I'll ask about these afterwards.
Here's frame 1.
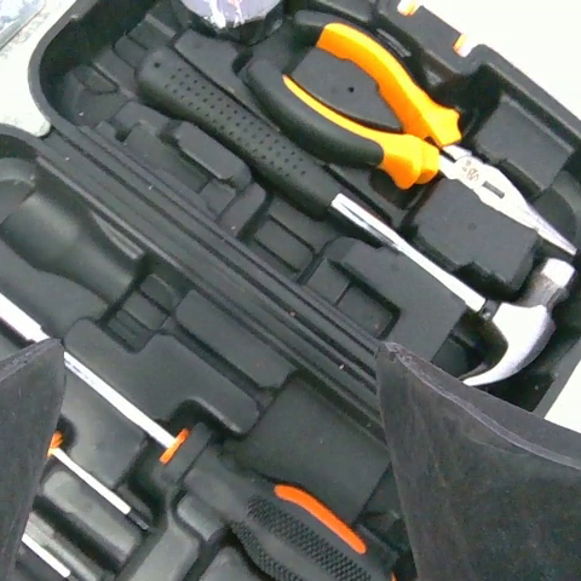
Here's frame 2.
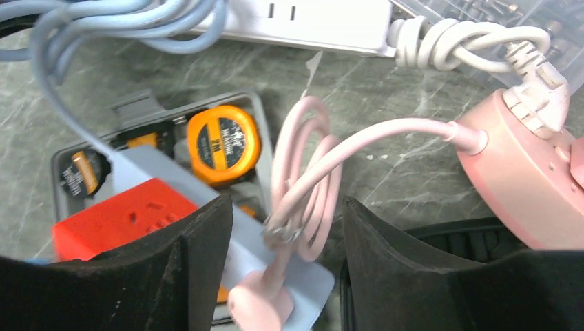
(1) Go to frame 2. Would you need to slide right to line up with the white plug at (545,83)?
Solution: yes
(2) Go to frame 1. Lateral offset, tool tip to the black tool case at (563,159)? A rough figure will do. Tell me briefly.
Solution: 149 millimeters to the right, more or less.
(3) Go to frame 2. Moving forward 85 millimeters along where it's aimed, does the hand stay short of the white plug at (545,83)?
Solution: no
